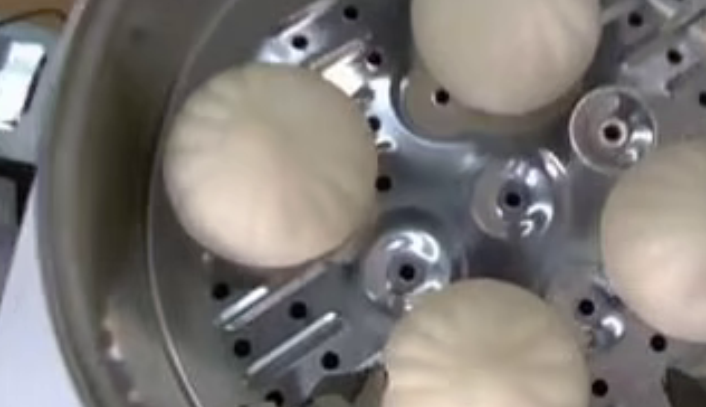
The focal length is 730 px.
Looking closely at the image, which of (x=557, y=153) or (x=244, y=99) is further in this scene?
(x=557, y=153)

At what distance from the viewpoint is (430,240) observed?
11.39 inches

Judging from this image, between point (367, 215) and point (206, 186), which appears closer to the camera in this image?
point (206, 186)

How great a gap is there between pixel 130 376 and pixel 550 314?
0.135m

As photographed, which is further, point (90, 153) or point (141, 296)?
point (141, 296)

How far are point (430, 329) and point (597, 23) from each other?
13.4 cm

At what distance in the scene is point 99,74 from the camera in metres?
0.249

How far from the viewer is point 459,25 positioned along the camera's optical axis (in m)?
0.273

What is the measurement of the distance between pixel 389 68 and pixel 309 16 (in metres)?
0.040

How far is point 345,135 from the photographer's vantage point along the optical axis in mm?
267

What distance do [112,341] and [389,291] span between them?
10.0 cm

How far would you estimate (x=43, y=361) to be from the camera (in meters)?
0.446

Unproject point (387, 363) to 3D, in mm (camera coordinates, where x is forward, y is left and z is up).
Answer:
(245, -12, -53)

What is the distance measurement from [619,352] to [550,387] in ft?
0.191

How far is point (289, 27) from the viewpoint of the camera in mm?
314

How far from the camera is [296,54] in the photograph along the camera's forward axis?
31.1 centimetres

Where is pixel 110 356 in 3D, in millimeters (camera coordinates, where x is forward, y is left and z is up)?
(231, 69, -45)

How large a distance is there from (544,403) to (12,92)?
1030mm

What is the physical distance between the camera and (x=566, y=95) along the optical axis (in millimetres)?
295

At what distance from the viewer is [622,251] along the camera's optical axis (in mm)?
260

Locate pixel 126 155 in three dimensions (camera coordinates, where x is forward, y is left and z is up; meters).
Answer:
(0.278, 0.078, 0.017)
